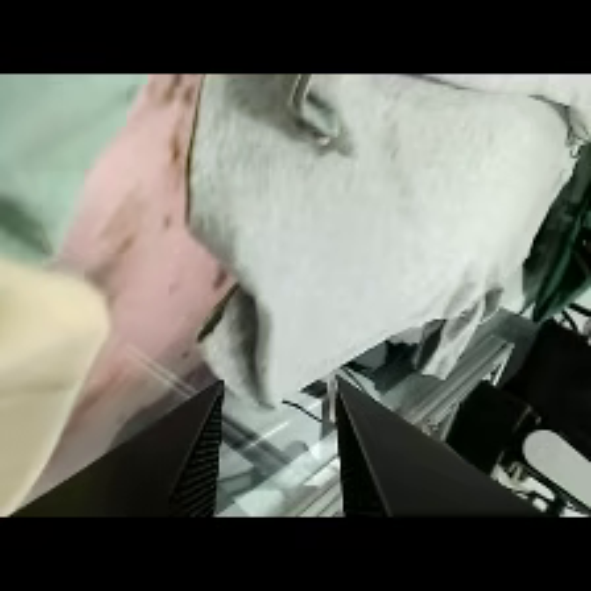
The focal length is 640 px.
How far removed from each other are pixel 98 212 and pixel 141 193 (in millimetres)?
20

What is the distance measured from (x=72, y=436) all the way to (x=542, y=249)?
82.1 centimetres

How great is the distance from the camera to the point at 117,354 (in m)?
0.296

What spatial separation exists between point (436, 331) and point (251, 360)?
41.1 centimetres

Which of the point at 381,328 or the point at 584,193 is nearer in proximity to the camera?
the point at 381,328

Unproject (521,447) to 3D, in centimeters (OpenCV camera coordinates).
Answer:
(30.9, 17.9, 79.8)

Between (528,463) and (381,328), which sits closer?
(381,328)

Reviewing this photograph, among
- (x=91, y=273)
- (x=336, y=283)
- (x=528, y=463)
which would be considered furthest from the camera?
(x=528, y=463)

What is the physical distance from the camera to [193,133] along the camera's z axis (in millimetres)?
262

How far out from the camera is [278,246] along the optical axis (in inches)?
11.94

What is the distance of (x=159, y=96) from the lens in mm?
237

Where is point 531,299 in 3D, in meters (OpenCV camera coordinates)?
(0.427, -0.010, 1.056)

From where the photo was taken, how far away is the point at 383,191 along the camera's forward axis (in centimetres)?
37.0

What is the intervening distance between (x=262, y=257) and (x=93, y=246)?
7.9 centimetres

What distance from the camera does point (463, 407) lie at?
0.838 meters

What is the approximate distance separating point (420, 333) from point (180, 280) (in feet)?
1.334

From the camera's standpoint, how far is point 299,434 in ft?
1.615

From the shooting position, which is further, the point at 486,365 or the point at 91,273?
the point at 486,365

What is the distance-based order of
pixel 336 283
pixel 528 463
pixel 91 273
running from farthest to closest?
pixel 528 463, pixel 336 283, pixel 91 273

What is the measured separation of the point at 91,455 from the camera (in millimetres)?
317

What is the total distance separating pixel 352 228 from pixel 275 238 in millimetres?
74

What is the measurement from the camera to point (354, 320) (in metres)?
0.409

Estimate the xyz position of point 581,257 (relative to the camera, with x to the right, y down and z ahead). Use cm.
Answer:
(50.3, -8.0, 104.1)
